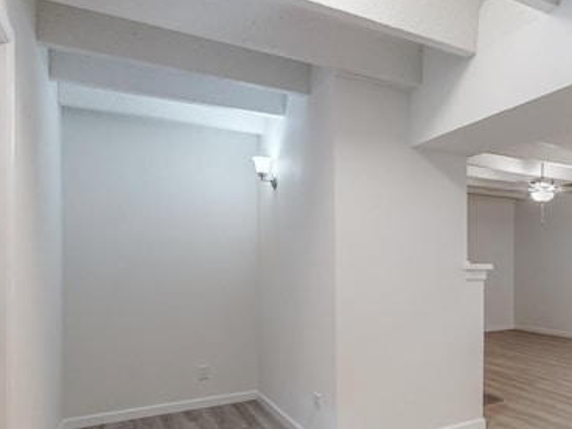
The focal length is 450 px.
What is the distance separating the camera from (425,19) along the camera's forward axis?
7.45 feet

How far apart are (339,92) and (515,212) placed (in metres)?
6.32

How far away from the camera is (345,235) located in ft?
9.29

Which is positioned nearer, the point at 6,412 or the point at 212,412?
the point at 6,412

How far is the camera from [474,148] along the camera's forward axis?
3077 mm

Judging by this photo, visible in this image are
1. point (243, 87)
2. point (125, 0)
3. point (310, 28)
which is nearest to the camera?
point (125, 0)

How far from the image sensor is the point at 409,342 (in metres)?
2.98

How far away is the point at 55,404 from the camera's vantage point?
10.6 ft

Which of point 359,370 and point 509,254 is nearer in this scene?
point 359,370

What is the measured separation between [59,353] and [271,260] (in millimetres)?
1734

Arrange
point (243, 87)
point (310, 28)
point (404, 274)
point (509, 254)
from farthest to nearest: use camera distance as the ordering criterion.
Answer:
point (509, 254)
point (243, 87)
point (404, 274)
point (310, 28)

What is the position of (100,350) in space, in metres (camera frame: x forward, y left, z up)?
(3.79, 1.48, -1.10)

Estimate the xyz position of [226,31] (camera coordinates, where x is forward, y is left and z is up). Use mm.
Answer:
(2341, 290, 918)

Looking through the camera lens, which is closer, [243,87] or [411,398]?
[411,398]

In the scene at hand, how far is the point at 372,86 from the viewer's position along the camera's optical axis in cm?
298

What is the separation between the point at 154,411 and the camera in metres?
3.87

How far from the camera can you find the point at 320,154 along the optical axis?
9.93 ft

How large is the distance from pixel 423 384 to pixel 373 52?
2232 mm

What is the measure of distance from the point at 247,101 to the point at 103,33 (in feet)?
3.87

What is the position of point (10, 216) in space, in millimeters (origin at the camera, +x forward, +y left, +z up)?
(1808, 1025, -12)

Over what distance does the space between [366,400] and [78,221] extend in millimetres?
2627

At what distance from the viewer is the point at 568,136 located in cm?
373

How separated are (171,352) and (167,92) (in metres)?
2.16
